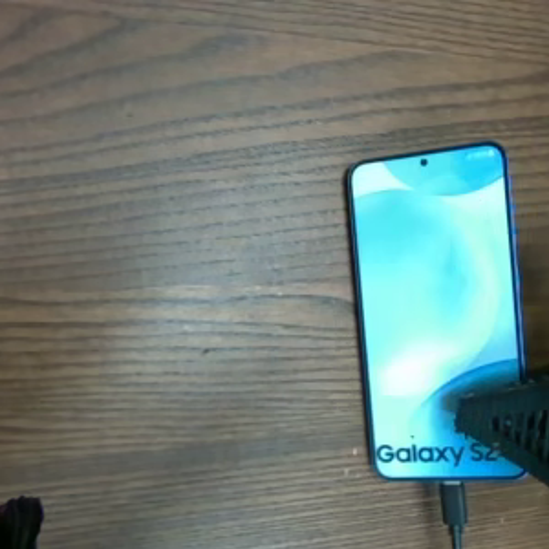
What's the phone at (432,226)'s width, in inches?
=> 3.1
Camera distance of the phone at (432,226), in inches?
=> 11.6
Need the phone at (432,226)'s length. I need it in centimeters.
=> 16.1
